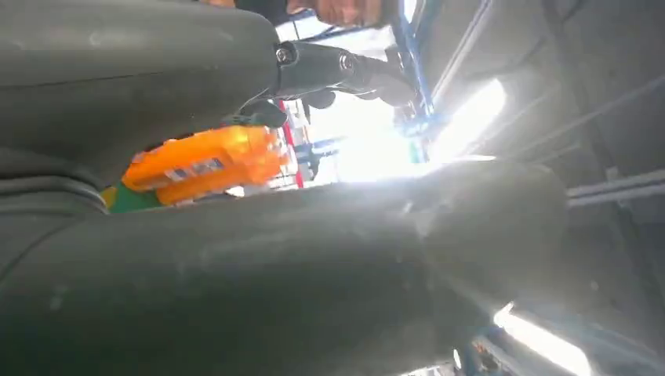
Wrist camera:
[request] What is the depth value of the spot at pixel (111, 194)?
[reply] 48.7 centimetres
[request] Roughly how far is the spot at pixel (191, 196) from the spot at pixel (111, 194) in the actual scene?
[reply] 11.9 centimetres
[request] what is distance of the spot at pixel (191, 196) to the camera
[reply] 57.7 centimetres
